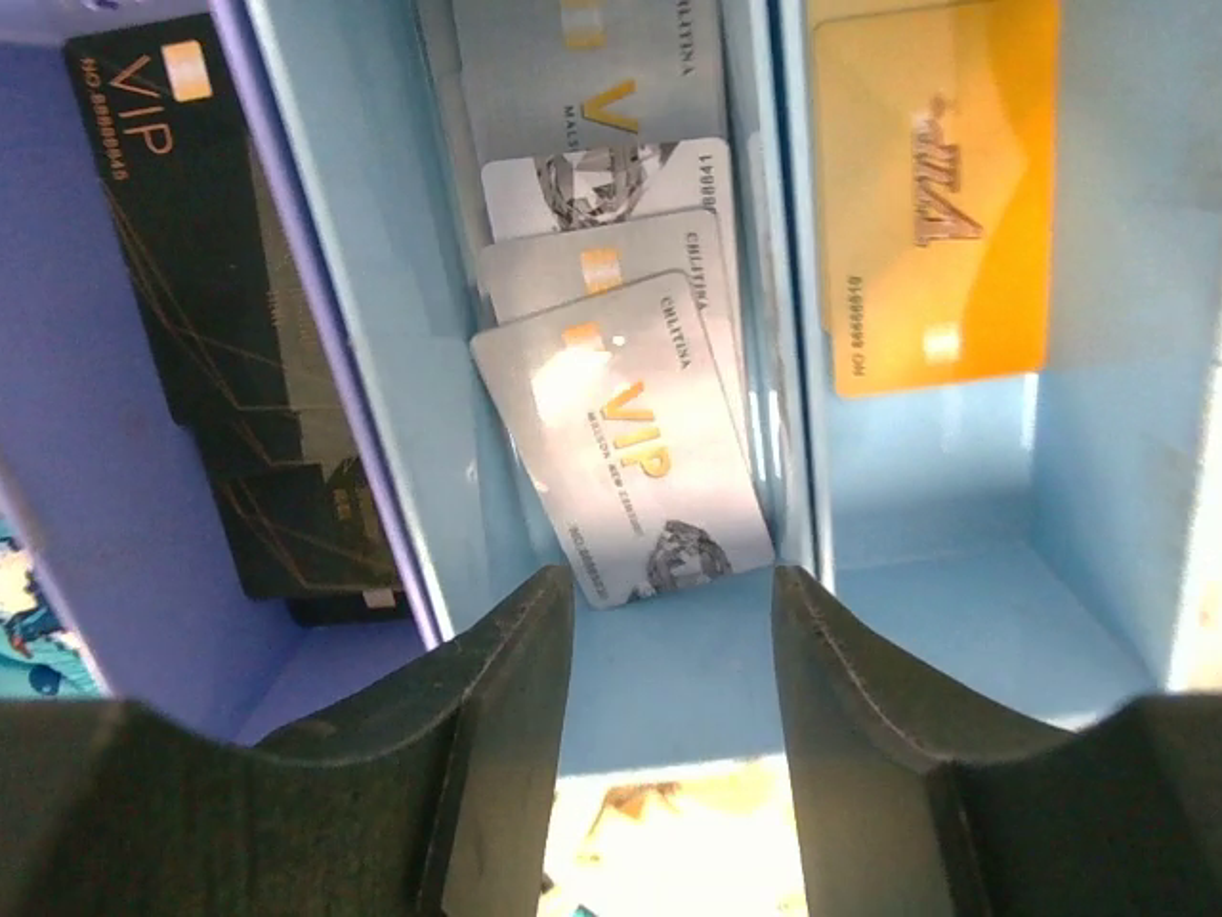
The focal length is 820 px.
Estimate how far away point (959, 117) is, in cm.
18.3
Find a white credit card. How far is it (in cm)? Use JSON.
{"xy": [539, 272], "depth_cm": 18.9}
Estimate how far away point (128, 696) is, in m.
0.180
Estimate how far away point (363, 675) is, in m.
0.218
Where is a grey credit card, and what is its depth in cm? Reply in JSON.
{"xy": [590, 71], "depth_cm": 17.9}
